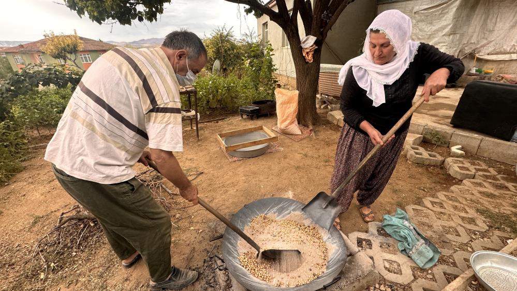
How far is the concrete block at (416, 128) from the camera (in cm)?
390.8
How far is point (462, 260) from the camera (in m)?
1.846
